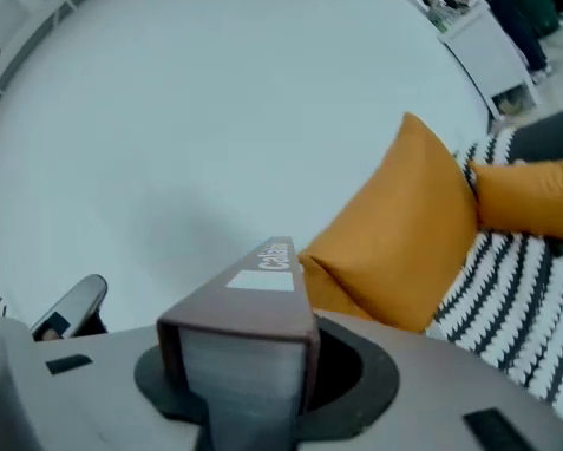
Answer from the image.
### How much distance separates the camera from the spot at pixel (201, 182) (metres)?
Roughly 0.494 meters

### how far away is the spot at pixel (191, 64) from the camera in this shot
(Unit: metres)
Roughly 0.463 meters

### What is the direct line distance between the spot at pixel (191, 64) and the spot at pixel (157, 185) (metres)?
Roughly 0.472 meters

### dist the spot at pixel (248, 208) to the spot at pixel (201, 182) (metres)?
Roughly 0.164 meters

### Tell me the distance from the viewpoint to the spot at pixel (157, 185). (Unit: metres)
Roughly 0.466 meters

